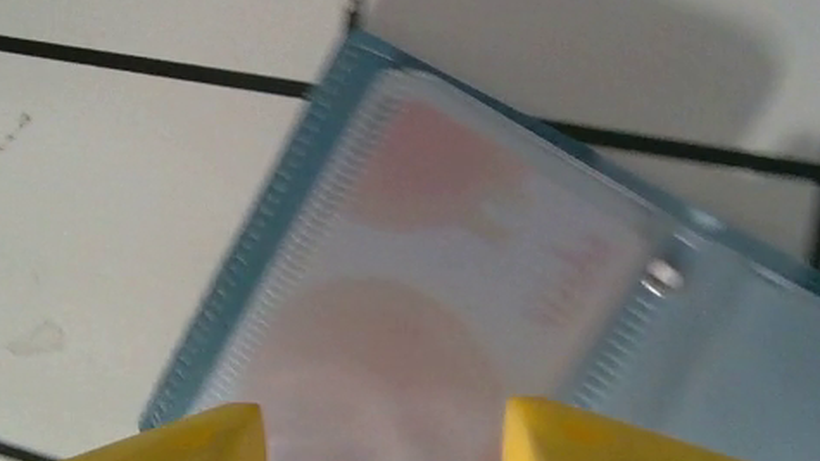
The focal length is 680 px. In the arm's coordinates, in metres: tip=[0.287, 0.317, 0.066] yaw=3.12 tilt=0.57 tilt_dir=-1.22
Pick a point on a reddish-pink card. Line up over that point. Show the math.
Reddish-pink card: pixel (422, 284)
Going straight down, the gripper lands at: (433, 369)
Gap right in the image ≈ -0.001 m
Gap up in the image ≈ 0.018 m
Image right, in the arm's axes = (cos(yaw), sin(yaw)) = (cos(3.12), sin(3.12)) = (-1.000, 0.022)
Image up, in the arm's axes = (-sin(yaw), cos(yaw)) = (-0.022, -1.000)
Move = gap right × image right + gap up × image up = -0.001 × (-1.000, 0.022) + 0.018 × (-0.022, -1.000) = (0.001, -0.018) m
New position = tip + move = (0.287, 0.317) + (0.001, -0.018) = (0.288, 0.299) m
Length of the move = √(0.001² + (-0.018)²) = 0.018 m
Already lined up (within 0.02 m)? 0.018 < 0.02, so yes
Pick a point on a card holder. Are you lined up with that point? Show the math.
Card holder: pixel (782, 353)
Going straight down, the gripper lands at: (433, 369)
Gap right in the image ≈ 0.067 m
Gap up in the image ≈ 0.003 m
Image right, in the arm's axes = (cos(yaw), sin(yaw)) = (cos(3.12), sin(3.12)) = (-1.000, 0.022)
Image up, in the arm's axes = (-sin(yaw), cos(yaw)) = (-0.022, -1.000)
Move = gap right × image right + gap up × image up = 0.067 × (-1.000, 0.022) + 0.003 × (-0.022, -1.000) = (-0.067, -0.002) m
New position = tip + move = (0.287, 0.317) + (-0.067, -0.002) = (0.220, 0.315) m
Length of the move = √((-0.067)² + (-0.002)²) = 0.067 m
Lined up (within 0.02 m)? 0.067 ≥ 0.02, so no
